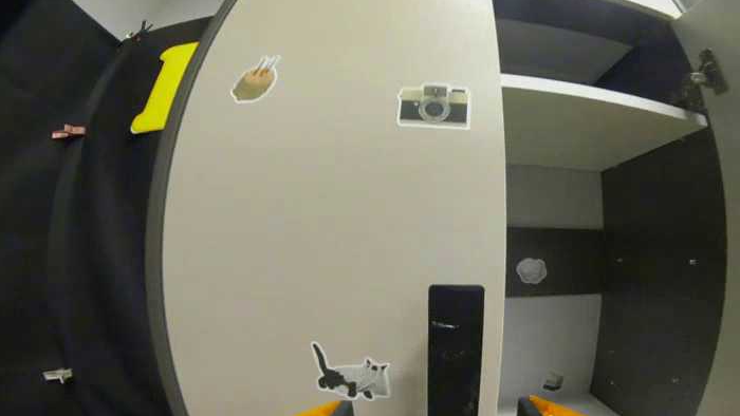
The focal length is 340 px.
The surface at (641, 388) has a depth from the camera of 28.5 centimeters.
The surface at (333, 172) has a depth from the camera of 22.8 centimeters.
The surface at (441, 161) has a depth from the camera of 22.0 centimeters.
